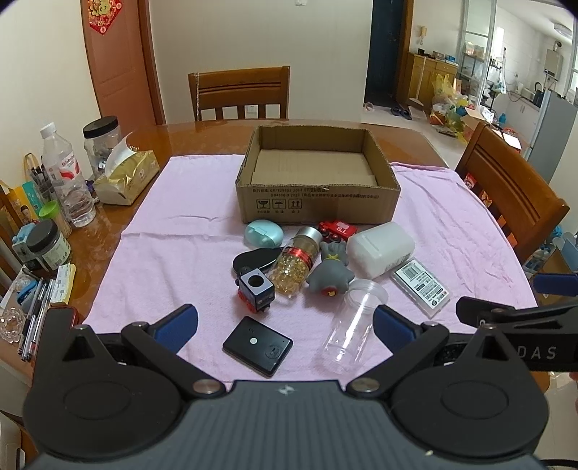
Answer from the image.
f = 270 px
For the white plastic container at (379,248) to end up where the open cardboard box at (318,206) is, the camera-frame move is 0.08 m left, 0.06 m up and 0.06 m forward.
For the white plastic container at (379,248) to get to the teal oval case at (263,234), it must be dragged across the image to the left.
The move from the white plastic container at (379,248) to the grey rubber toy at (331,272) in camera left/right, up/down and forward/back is 0.07 m left, 0.03 m down and 0.02 m back.
